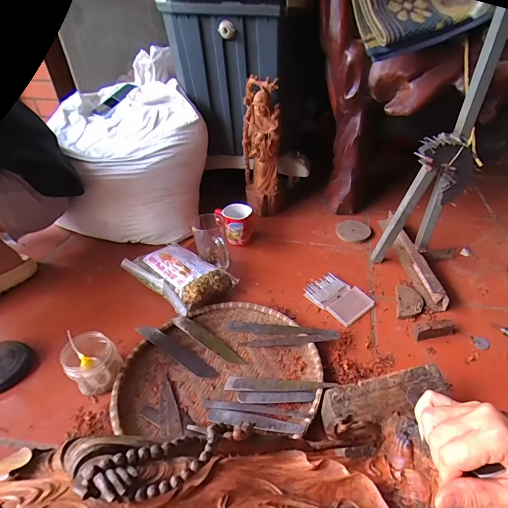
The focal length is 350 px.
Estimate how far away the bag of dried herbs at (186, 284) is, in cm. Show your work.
Edges: (121, 262), (237, 282)
Physical size ~ 26.6 cm
Apparent size = sqrt((237 - 121)**2 + (282 - 262)**2) = 118 px
Distance = focal length * physical size / apparent size = 350 * 26.6 / 118 = 78.9 cm
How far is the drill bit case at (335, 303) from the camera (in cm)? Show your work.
Edges: (314, 279), (362, 315)
Physical size ~ 13.5 cm
Apparent size = sqrt((362 - 314)**2 + (315 - 279)**2) = 60 px
Distance = focal length * physical size / apparent size = 350 * 13.5 / 60 = 78.8 cm
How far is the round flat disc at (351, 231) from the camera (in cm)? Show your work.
Edges: (335, 231), (372, 231)
Physical size ~ 10.6 cm
Apparent size = 372 - 335 = 37 px
Distance = focal length * physical size / apparent size = 350 * 10.6 / 37 = 100.3 cm
